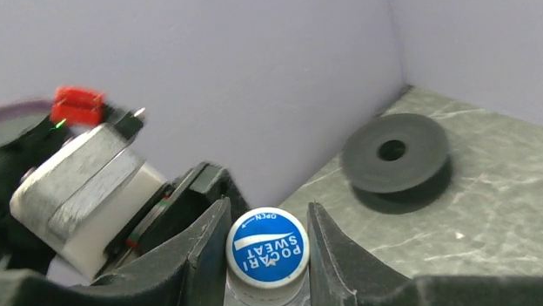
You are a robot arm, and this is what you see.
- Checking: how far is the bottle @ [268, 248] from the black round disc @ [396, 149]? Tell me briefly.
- The bottle @ [268, 248] and the black round disc @ [396, 149] are 63.9 cm apart.
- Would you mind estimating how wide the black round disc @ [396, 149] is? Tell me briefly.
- The real-world width of the black round disc @ [396, 149] is close to 19.0 cm.
